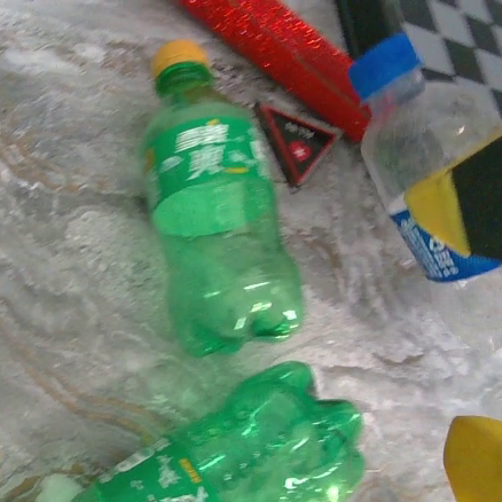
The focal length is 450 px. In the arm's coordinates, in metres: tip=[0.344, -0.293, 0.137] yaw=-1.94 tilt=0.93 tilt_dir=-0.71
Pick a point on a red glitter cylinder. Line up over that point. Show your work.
Red glitter cylinder: pixel (280, 46)
Going straight down, the gripper lands at: (125, 456)
Error right in the image ≈ 0.080 m
Error up in the image ≈ 0.242 m
Image right, in the arm's axes = (cos(yaw), sin(yaw)) = (cos(-1.94), sin(-1.94)) = (-0.361, -0.933)
Image up, in the arm's axes = (-sin(yaw), cos(yaw)) = (0.933, -0.361)
Move = error right * image right + error up * image up = 0.080 * (-0.361, -0.933) + 0.242 * (0.933, -0.361) = (0.197, -0.162) m
New position = tip + move = (0.344, -0.293) + (0.197, -0.162) = (0.541, -0.455) m
Length of the move = sqrt(0.197^2 + (-0.162)^2) = 0.255 m
Lined up to begin with (within 0.02 m)? 0.255 >= 0.02, so no
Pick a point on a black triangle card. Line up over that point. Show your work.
Black triangle card: pixel (297, 138)
Going straight down, the gripper lands at: (125, 456)
Error right in the image ≈ 0.104 m
Error up in the image ≈ 0.196 m
Image right, in the arm's axes = (cos(yaw), sin(yaw)) = (cos(-1.94), sin(-1.94)) = (-0.361, -0.933)
Image up, in the arm's axes = (-sin(yaw), cos(yaw)) = (0.933, -0.361)
Move = error right * image right + error up * image up = 0.104 * (-0.361, -0.933) + 0.196 * (0.933, -0.361) = (0.145, -0.168) m
New position = tip + move = (0.344, -0.293) + (0.145, -0.168) = (0.489, -0.461) m
Length of the move = sqrt(0.145^2 + (-0.168)^2) = 0.222 m
Lined up to begin with (within 0.02 m)? 0.222 >= 0.02, so no
